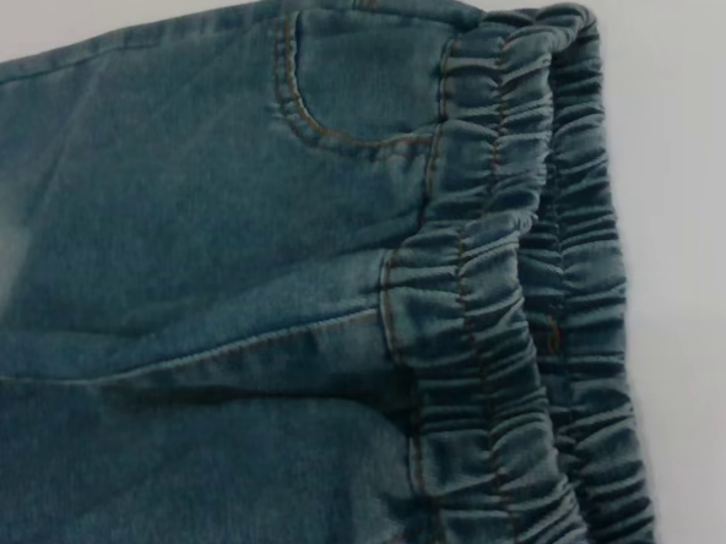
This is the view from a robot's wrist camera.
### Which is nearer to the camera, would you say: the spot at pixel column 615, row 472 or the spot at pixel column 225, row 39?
The spot at pixel column 615, row 472

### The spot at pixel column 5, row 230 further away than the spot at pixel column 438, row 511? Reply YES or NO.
YES

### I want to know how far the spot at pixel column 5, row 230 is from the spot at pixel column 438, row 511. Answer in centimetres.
Roughly 25.4 cm

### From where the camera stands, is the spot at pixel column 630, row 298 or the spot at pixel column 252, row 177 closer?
The spot at pixel column 630, row 298

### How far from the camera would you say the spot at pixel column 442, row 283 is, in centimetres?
Roughly 22.7 cm

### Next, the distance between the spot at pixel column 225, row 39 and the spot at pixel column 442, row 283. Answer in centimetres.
Roughly 18.3 cm

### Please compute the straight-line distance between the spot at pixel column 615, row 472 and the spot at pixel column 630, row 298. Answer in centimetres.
Roughly 5.4 cm

